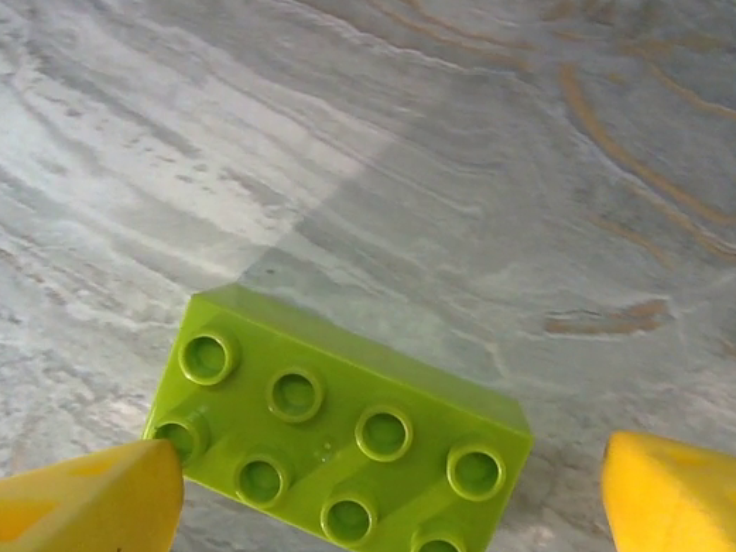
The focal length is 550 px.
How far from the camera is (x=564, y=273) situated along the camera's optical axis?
4.21 inches

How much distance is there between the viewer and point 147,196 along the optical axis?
11.6 centimetres

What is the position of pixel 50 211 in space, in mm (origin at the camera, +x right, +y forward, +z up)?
(-68, 119, 14)

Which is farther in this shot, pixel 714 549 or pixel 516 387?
pixel 516 387

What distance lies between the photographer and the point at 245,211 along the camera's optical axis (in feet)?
0.37

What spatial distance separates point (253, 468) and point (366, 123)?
0.07 meters

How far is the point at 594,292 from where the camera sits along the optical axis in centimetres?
10.7

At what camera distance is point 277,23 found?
10.9cm

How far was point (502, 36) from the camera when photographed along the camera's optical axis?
104 millimetres

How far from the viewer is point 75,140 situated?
0.383ft

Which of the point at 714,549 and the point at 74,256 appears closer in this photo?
the point at 714,549

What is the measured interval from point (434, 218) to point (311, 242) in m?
0.03

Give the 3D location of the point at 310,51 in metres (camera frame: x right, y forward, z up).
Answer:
(-0.012, 0.109, 0.045)

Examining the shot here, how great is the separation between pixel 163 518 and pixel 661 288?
0.10m

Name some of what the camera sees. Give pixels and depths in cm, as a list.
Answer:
- big lime brick (341, 459): 9.6 cm

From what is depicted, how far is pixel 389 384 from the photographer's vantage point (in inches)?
3.68

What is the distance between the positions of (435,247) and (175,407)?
0.184ft
